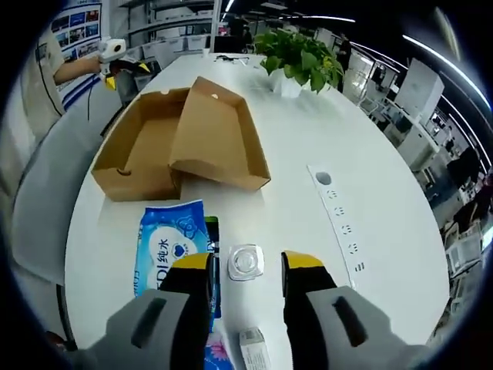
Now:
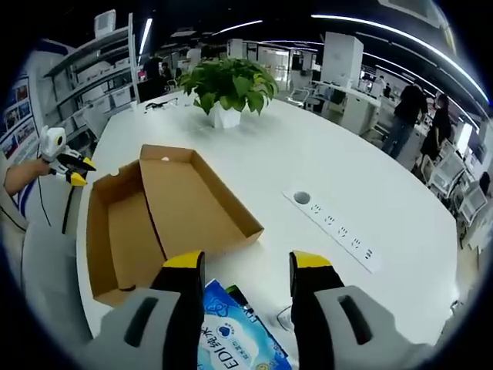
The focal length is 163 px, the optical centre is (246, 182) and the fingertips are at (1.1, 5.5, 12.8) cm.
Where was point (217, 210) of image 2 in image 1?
[239, 151]
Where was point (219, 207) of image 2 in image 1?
[242, 150]
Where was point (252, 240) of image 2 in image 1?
[254, 185]
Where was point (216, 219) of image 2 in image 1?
[233, 156]
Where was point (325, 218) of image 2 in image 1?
[336, 207]
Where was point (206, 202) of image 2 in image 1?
[232, 140]
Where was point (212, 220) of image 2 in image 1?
[229, 155]
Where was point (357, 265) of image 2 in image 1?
[345, 273]
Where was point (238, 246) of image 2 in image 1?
[239, 182]
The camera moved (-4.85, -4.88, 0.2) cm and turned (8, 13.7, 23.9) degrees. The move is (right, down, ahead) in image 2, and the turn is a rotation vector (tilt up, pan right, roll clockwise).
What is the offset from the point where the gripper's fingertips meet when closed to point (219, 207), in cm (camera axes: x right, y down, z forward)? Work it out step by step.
In image 1: (242, 150)
Lens distortion: small
Corrected for the turn = (242, 150) rotated by (-8, -13.7, -23.9) degrees = (195, 184)
Disparity in x = 195 - 219 = -24 px
Pixels from centre = 195 - 246 = -51 px
Depth = (focal length * move right - pixels from centre * move ahead) / disparity = (163 * (-4.85) - (-51) * 0.2) / (-24) = (-790.55 - (-10.2)) / (-24) = -780.35 / (-24) = 32.5 cm
Right of the camera ≈ -5.6 cm
Down from the camera ≈ 5.2 cm
Offset = (right, down, depth) - fingertips = (-5.6, 5.2, 32.5) - (1.1, 5.5, 12.8) = (-6.7, -0.3, 19.7) cm
Is that point where the fingertips would close? no
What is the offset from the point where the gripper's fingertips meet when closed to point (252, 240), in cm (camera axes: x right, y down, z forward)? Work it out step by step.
In image 1: (254, 185)
Lens distortion: small
Corrected for the turn = (254, 185) rotated by (-8, -13.7, -23.9) degrees = (221, 212)
Disparity in x = 221 - 252 = -31 px
Pixels from centre = 221 - 246 = -25 px
Depth = (focal length * move right - pixels from centre * move ahead) / disparity = (163 * (-4.85) - (-25) * 0.2) / (-31) = (-790.55 - (-5)) / (-31) = -785.55 / (-31) = 25.3 cm
Right of the camera ≈ 0.9 cm
Down from the camera ≈ 9.6 cm
Offset = (right, down, depth) - fingertips = (0.9, 9.6, 25.3) - (1.1, 5.5, 12.8) = (-0.2, 4.1, 12.5) cm
Is that point where the fingertips would close? no
